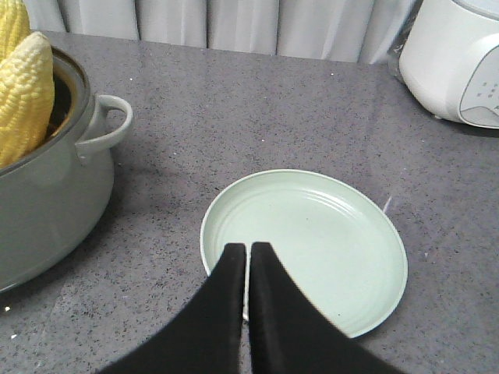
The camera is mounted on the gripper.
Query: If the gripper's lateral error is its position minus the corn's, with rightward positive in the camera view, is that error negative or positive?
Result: positive
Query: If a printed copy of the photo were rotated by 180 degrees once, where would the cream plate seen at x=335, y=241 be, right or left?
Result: left
